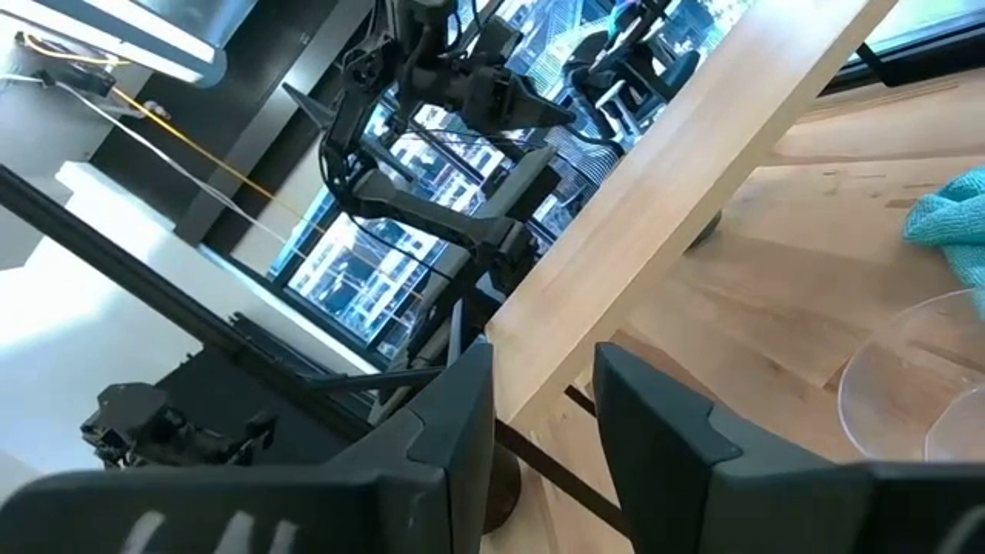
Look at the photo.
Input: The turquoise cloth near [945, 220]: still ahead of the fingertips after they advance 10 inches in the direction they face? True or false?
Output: false
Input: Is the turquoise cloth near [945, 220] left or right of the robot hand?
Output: right
